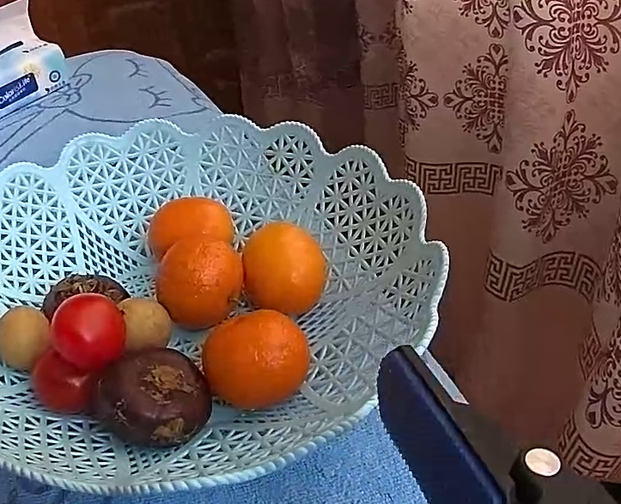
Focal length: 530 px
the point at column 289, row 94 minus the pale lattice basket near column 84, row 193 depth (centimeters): 77.9
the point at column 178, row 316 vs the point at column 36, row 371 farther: point at column 178, row 316
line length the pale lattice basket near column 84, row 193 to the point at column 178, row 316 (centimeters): 10.2
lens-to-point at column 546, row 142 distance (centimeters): 46.0
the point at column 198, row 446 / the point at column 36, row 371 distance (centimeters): 6.8
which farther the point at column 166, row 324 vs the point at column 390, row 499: point at column 166, row 324
